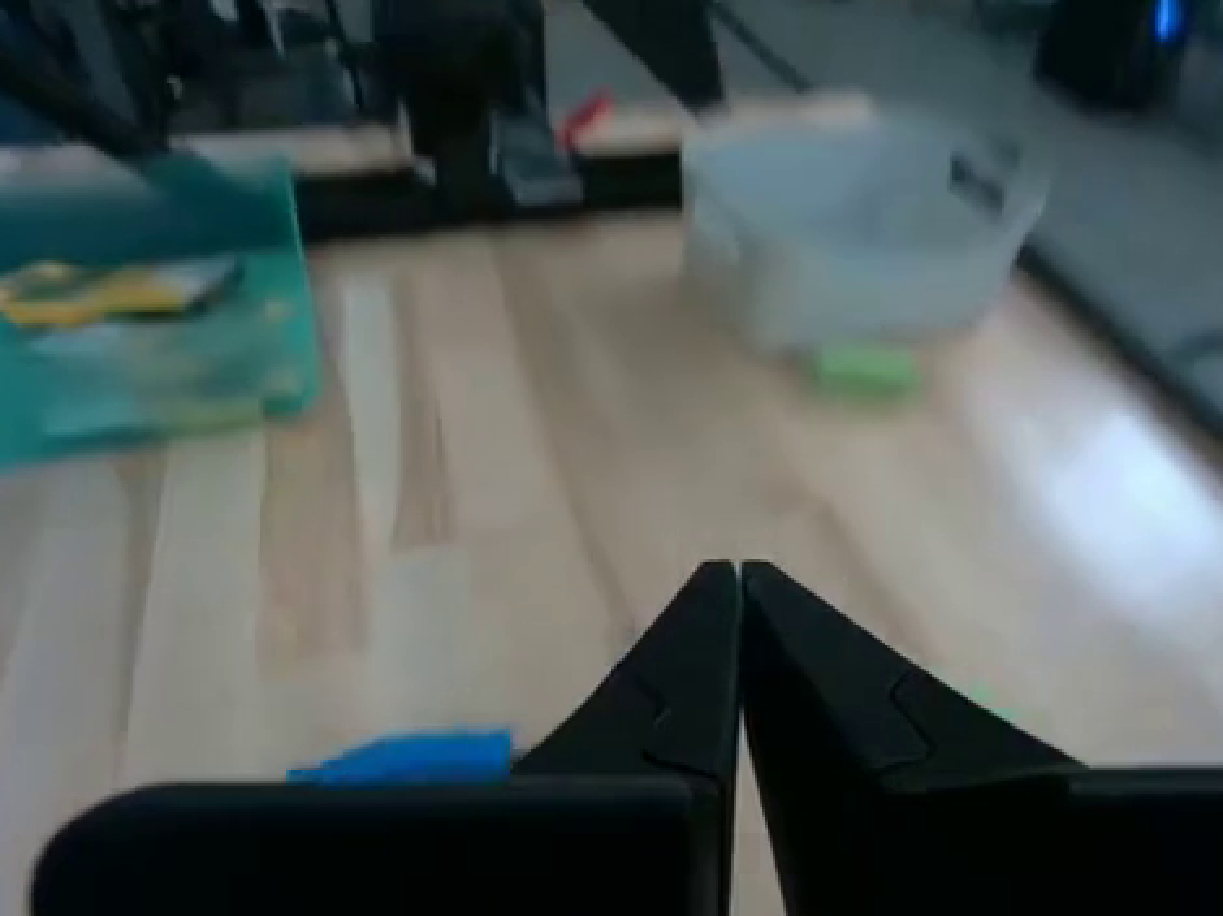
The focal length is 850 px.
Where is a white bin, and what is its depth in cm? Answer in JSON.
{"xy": [865, 219], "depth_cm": 60.9}
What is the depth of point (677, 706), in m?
0.068
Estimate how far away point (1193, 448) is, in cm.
46.9
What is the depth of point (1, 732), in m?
0.304
